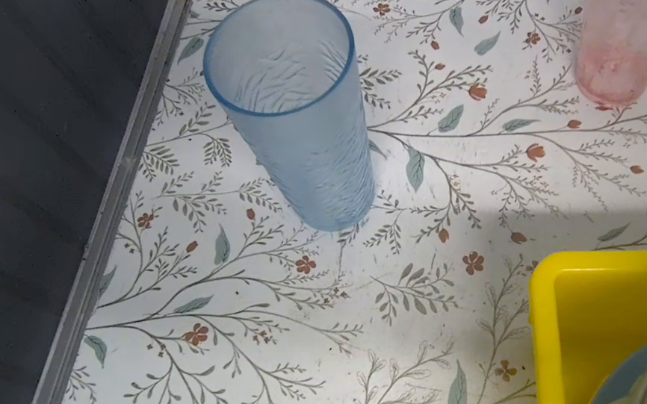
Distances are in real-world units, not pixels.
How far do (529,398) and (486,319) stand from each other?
5.9cm

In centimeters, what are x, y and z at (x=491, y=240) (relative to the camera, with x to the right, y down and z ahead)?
(12.8, 2.6, 36.6)

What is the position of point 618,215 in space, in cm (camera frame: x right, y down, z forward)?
(22.4, 0.8, 35.1)

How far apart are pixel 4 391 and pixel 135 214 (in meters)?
0.154

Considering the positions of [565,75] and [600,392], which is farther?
[565,75]

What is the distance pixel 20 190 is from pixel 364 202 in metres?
0.261

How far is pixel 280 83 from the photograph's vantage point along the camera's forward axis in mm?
367

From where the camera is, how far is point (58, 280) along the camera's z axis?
18.63 inches

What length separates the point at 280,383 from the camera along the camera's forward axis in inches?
13.91

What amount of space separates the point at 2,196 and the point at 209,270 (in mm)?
152

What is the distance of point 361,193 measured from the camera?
0.373 m

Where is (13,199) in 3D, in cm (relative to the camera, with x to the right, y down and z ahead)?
(-22.3, 0.3, 43.7)

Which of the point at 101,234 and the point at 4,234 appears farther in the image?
the point at 101,234

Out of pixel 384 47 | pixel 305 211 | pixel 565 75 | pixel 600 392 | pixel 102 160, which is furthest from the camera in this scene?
pixel 102 160

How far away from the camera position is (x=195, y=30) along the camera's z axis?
540 millimetres

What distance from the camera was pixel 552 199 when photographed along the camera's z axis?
370mm

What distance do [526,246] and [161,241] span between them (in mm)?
284

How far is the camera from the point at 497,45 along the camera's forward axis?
1.486 feet

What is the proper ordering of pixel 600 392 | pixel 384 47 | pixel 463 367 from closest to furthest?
1. pixel 600 392
2. pixel 463 367
3. pixel 384 47

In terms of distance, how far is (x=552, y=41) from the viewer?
44.2 cm

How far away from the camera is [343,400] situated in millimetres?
337

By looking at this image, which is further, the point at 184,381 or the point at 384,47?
the point at 384,47

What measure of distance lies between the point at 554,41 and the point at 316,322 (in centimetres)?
31.1
